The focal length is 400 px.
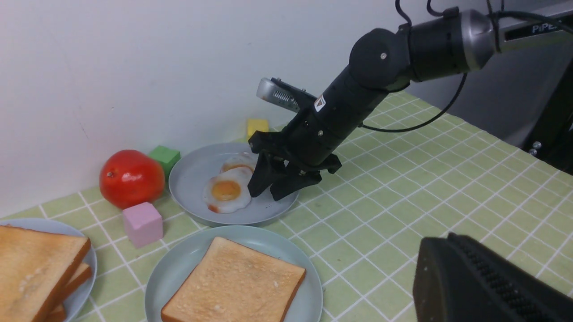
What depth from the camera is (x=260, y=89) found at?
1.627ft

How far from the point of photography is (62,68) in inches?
19.43

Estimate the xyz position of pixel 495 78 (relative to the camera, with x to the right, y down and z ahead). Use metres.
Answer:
(0.713, -0.301, 1.411)

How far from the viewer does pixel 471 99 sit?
1.367m

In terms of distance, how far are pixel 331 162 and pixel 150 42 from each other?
294mm

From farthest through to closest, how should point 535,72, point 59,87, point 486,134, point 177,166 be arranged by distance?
point 535,72
point 486,134
point 177,166
point 59,87

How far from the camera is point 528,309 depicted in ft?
0.261

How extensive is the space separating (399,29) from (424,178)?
0.386 meters

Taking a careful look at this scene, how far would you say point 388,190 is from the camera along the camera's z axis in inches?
27.32

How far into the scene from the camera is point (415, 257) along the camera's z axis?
0.566 meters

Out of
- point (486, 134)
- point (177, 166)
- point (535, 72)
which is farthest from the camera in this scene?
point (535, 72)

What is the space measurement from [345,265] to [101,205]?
34.8 centimetres

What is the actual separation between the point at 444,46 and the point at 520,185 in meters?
0.491

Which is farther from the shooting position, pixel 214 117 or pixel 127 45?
pixel 214 117

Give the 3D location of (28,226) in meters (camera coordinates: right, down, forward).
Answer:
(-0.327, 0.077, 0.510)

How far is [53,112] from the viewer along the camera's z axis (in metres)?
0.513

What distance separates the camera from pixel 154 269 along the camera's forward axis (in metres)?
0.463

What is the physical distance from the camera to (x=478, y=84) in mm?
1343

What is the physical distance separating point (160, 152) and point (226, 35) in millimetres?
207

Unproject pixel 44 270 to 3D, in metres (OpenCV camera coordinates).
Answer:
(-0.249, 0.107, 0.413)

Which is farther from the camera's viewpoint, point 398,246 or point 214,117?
point 214,117

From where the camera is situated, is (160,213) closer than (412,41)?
No

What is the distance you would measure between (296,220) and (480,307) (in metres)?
0.524
